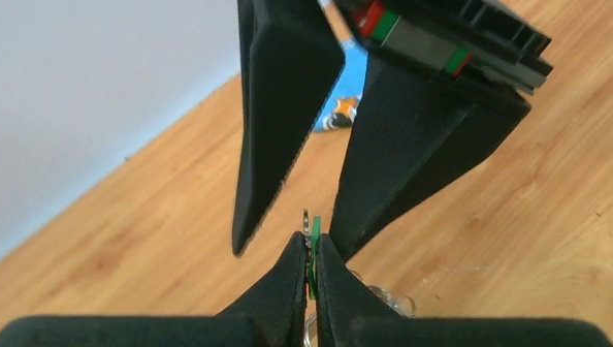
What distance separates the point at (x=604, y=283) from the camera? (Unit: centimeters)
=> 29 centimeters.
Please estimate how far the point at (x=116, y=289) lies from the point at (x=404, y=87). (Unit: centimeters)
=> 41 centimeters.
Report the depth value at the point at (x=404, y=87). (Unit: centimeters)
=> 15 centimeters.
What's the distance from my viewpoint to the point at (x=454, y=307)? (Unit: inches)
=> 12 inches.
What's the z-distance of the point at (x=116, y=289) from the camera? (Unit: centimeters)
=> 46 centimeters.
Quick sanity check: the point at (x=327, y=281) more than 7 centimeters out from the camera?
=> Yes.
